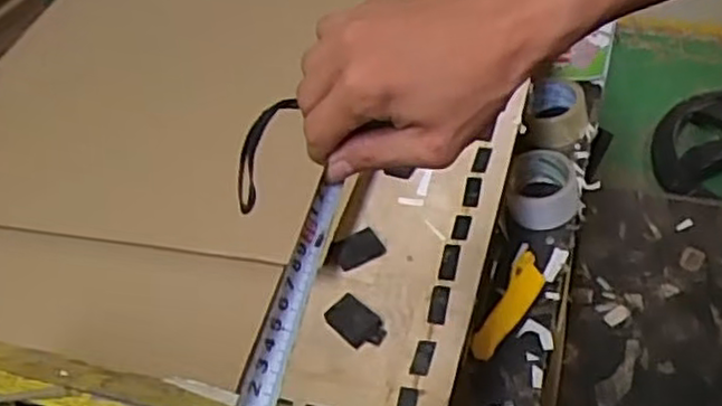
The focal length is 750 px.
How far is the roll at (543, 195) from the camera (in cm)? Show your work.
Edges: (543, 149), (543, 231)
Real size parallel to the image plane ≈ 10.9 cm
Size in the image = 231 - 149 = 82 px
Distance from the camera = focal length × real size / size in the image = 750 × 10.9 / 82 = 99.7 cm
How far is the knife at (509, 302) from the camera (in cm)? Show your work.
Edges: (532, 253), (474, 358)
Real size parallel to the image plane ≈ 14.0 cm
Size in the image = √((532 - 474)² + (358 - 253)²) = 120 px
Distance from the camera = focal length × real size / size in the image = 750 × 14.0 / 120 = 87.5 cm
